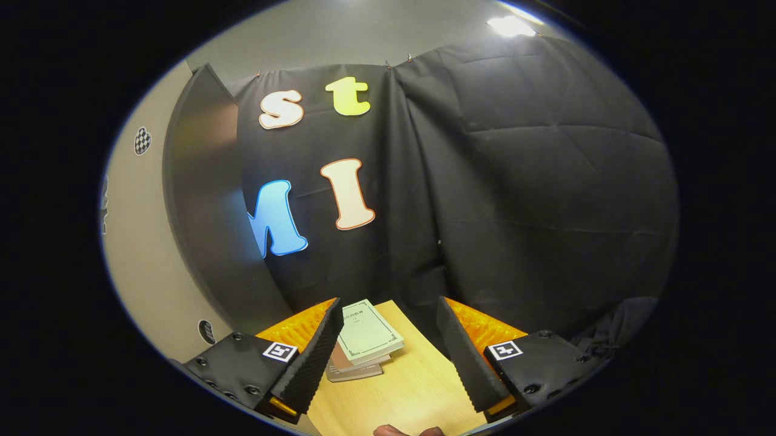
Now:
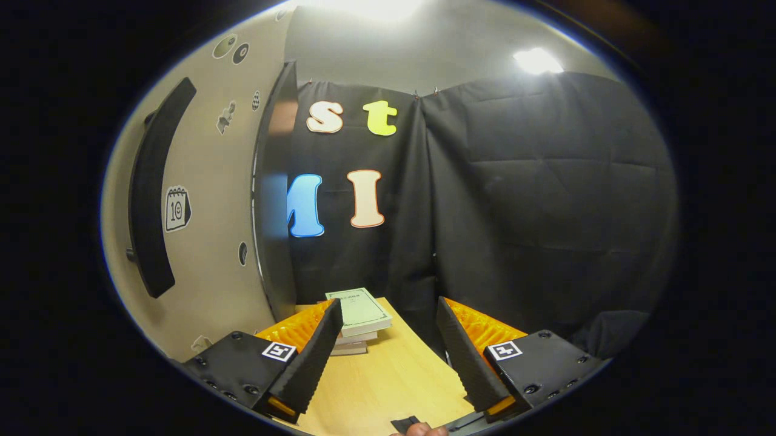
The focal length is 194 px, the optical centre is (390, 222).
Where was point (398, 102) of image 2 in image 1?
[366, 75]
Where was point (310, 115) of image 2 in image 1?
[262, 111]
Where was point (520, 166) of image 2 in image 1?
[530, 135]
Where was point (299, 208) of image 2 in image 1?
[272, 222]
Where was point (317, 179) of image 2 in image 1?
[286, 184]
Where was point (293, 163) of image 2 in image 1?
[250, 173]
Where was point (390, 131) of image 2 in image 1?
[364, 109]
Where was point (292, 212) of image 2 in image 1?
[266, 229]
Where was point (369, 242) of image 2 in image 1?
[362, 243]
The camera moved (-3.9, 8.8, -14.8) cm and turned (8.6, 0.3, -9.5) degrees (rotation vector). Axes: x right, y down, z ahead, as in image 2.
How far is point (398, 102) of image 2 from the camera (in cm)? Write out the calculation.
Same point in image 1: (366, 75)
Lens distortion: too large to triangulate
Depth ~ 98.3 cm
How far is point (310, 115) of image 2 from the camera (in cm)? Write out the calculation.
Same point in image 1: (262, 111)
Lens distortion: too large to triangulate
Depth ~ 76.0 cm
